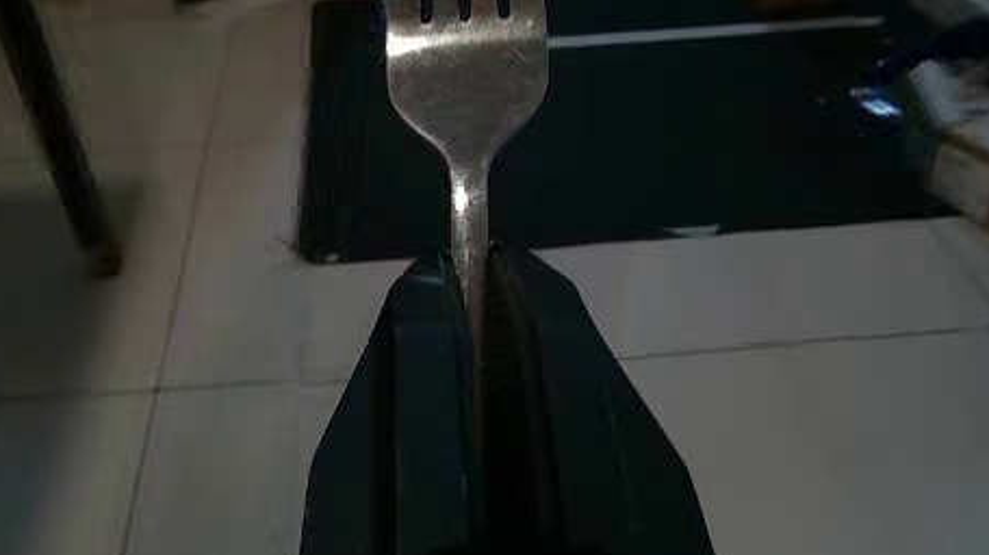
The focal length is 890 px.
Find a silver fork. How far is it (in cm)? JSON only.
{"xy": [467, 79], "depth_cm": 12.1}
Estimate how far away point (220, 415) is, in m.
1.02
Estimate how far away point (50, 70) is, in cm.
106.5
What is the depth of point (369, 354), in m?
0.09
